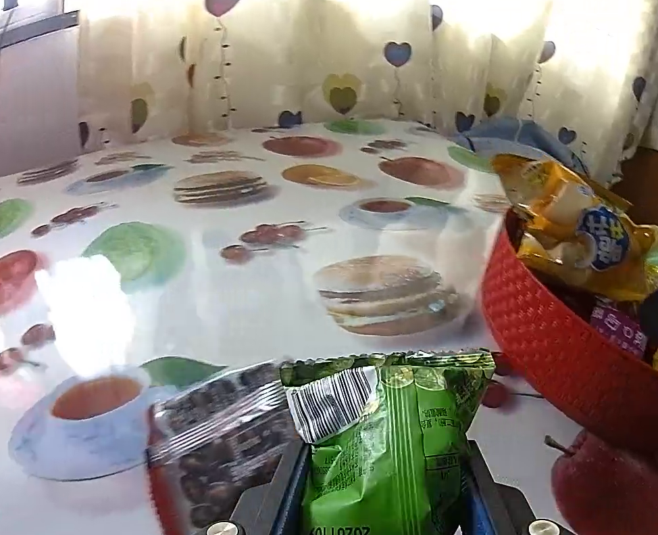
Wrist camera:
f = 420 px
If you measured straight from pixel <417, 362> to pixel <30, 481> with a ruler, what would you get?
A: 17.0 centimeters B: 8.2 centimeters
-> A
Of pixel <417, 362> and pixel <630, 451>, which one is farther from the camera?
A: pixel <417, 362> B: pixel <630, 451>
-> B
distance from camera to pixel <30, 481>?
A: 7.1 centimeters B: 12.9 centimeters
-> B
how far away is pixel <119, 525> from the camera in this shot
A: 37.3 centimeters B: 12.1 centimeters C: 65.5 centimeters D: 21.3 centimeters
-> B
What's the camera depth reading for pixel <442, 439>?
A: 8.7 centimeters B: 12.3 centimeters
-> A
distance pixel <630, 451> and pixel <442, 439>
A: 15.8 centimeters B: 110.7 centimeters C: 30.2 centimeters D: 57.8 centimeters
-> A
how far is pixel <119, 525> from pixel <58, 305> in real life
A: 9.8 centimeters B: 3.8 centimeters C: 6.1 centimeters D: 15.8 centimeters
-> D
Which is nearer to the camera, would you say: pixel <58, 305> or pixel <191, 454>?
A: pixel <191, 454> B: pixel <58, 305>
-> A
